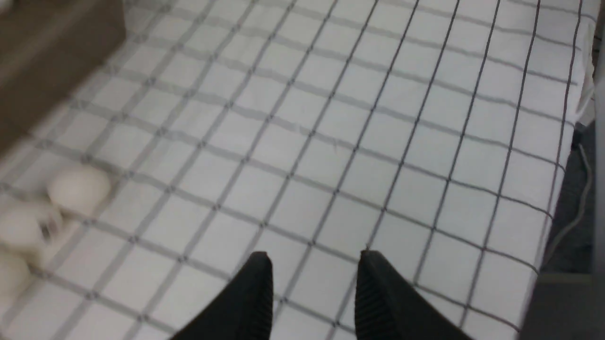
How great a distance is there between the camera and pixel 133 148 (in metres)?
0.433

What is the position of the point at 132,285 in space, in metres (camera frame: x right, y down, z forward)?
(-0.137, 0.087, 0.341)

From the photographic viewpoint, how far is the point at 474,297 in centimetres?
32.3

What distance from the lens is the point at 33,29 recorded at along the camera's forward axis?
17.68 inches

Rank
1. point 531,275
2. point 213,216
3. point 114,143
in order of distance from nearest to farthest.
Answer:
point 531,275 < point 213,216 < point 114,143

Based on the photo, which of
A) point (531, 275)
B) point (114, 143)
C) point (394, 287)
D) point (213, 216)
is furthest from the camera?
point (114, 143)

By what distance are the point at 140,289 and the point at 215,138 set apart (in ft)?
0.543

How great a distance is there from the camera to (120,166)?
419mm

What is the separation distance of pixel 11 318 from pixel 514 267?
0.391 m

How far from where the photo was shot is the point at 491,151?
40.0 cm

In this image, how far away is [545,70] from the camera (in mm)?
448

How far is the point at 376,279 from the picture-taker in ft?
0.321

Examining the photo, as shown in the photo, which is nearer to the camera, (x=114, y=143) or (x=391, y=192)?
(x=391, y=192)

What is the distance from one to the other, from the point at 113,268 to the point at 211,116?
18.4 cm

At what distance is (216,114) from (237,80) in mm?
55

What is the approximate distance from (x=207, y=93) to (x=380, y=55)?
7.80 inches

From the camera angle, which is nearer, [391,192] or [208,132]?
[391,192]

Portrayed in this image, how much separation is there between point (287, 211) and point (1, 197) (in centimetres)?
25.2

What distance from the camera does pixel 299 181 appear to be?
1.293 feet

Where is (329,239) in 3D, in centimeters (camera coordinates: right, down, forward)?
(2.1, 5.3, 35.6)

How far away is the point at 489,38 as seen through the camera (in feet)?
1.571

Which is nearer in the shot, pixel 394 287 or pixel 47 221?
pixel 394 287

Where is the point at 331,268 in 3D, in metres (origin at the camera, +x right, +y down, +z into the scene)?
(0.021, 0.074, 0.341)
